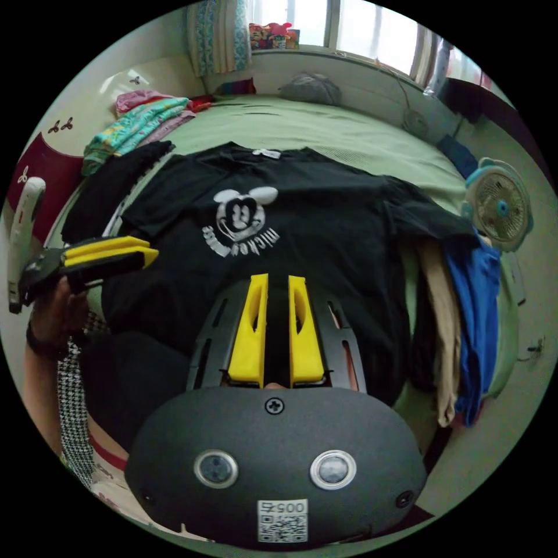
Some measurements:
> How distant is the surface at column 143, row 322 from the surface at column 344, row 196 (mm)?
Approximately 423 mm.
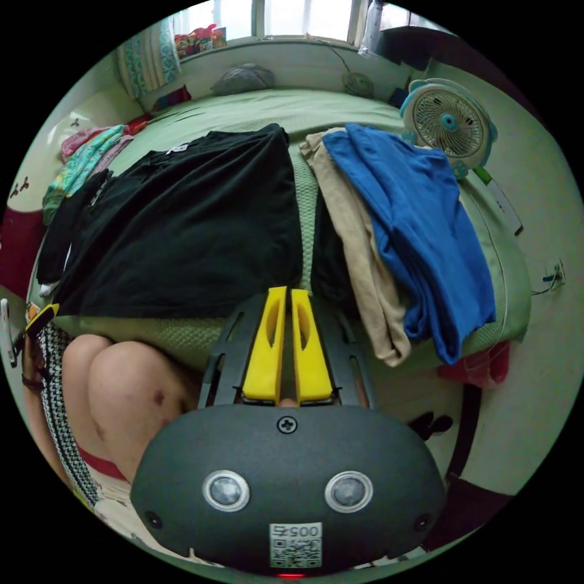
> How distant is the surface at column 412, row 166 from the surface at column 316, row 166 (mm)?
Approximately 169 mm.
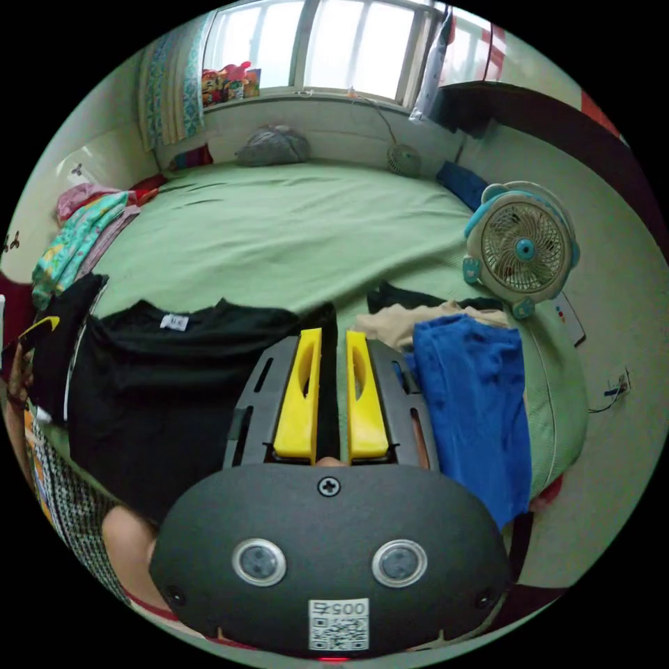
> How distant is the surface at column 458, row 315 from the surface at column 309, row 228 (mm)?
Approximately 420 mm.
